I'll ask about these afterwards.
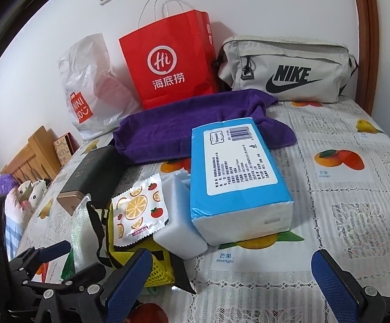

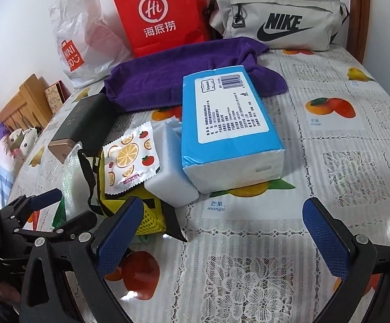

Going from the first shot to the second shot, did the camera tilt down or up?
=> down
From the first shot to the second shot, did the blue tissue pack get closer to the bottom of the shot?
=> no
